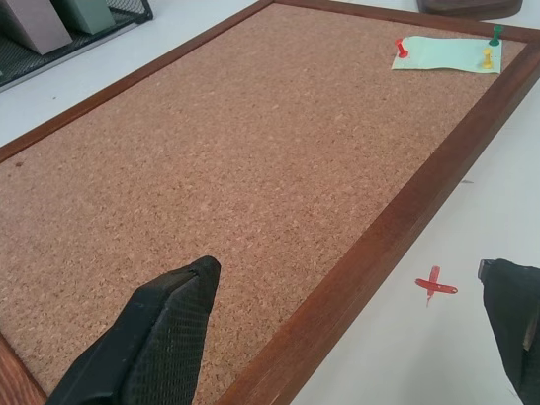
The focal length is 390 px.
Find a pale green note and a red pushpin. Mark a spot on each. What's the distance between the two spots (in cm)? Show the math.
Pale green note: at (428, 53), depth: about 28.8 cm
Red pushpin: at (400, 42), depth: about 30.8 cm
Difference in the image plane: about 2.6 cm
Depth difference = 30.8 - 28.8 = 2.0 cm
Distance = sqrt(difference in the image plane^2 + depth difference^2) = sqrt(2.6^2 + 2.0^2) = 3.3 cm
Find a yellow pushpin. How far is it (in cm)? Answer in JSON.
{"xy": [488, 64], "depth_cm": 26.8}
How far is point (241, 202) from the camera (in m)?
0.213
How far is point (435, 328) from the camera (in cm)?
16.5
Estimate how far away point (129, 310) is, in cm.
7.2
